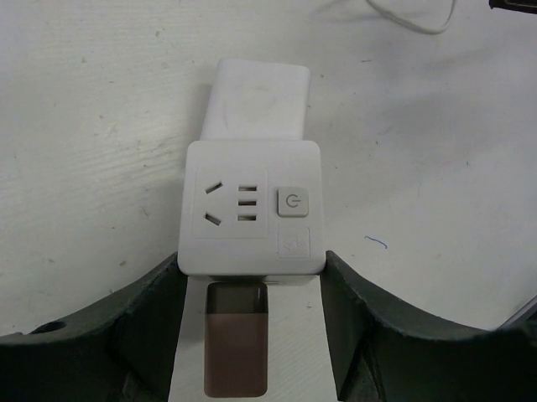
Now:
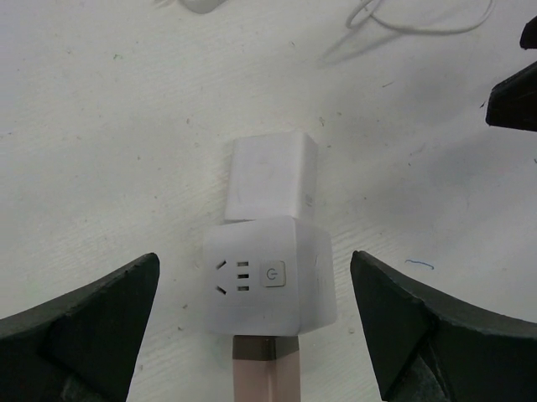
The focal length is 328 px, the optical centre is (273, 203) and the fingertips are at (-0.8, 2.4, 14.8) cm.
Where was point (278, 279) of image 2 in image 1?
[302, 207]
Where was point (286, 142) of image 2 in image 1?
[290, 75]
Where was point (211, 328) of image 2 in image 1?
[194, 268]
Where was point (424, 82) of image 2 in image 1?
[396, 69]
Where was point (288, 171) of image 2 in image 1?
[291, 105]
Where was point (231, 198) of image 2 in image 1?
[213, 121]
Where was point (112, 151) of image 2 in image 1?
[43, 40]
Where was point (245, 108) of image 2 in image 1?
[227, 40]
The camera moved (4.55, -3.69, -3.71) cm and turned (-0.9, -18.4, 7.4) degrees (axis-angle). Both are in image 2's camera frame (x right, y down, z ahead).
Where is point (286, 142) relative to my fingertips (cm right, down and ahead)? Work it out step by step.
Same point in image 1: (290, 75)
Lens distortion: small
With the camera's turn undone = (290, 75) rotated by (0.9, 18.4, -7.4) degrees = (383, 52)
Parallax in x = 383 - 286 = 97 px
Pixels from centre = 383 - 273 = 110 px
Depth = (focal length * move right - pixels from centre * move ahead) / parallax = (328 * 4.55 - 110 * (-3.71)) / 97 = (1492.4 - (-408.1)) / 97 = 1900.5 / 97 = 19.6 cm
Right of the camera = (x - centre x) * depth / focal length = (286 - 273) * 19.6 / 328 = 0.8 cm
Down from the camera = (y - centre y) * depth / focal length = (142 - 203) * 19.6 / 328 = -3.6 cm
Offset = (right, down, depth) - fingertips = (0.8, -3.6, 19.6) - (-0.8, 2.4, 14.8) = (1.6, -6.0, 4.8) cm
Would closing now pinch that exact spot? no
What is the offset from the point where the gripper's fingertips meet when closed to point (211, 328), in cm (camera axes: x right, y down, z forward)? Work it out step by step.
Same point in image 1: (194, 268)
Lens distortion: small
With the camera's turn undone = (194, 268) rotated by (0.9, 18.4, -7.4) degrees = (309, 264)
Parallax in x = 309 - 211 = 98 px
Pixels from centre = 309 - 273 = 36 px
Depth = (focal length * move right - pixels from centre * move ahead) / parallax = (328 * 4.55 - 36 * (-3.71)) / 98 = (1492.4 - (-133.56)) / 98 = 1625.96 / 98 = 16.6 cm
Right of the camera = (x - centre x) * depth / focal length = (211 - 273) * 16.6 / 328 = -3.1 cm
Down from the camera = (y - centre y) * depth / focal length = (328 - 203) * 16.6 / 328 = 6.3 cm
Offset = (right, down, depth) - fingertips = (-3.1, 6.3, 16.6) - (-0.8, 2.4, 14.8) = (-2.3, 3.9, 1.8) cm
Would closing now pinch that exact spot? no
